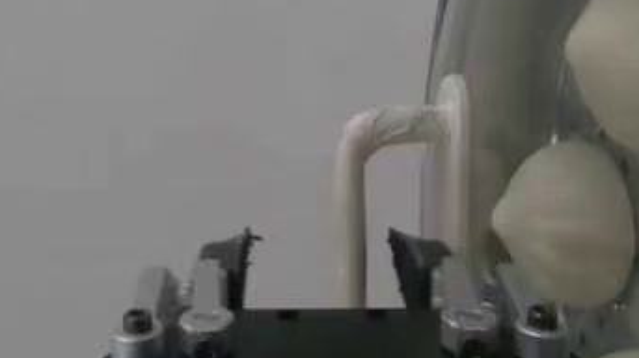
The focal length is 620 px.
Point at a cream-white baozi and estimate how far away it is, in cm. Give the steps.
Location: (561, 209)
Opposite edges: (531, 155), (611, 298)
Apparent size = sqrt((611 - 531)^2 + (298 - 155)^2) = 164 px
Physical size ≈ 6.8 cm
Distance = focal length * physical size / apparent size = 620 * 6.8 / 164 = 25.7 cm
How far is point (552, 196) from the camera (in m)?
0.268
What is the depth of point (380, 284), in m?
0.548
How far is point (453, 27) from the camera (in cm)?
30.0
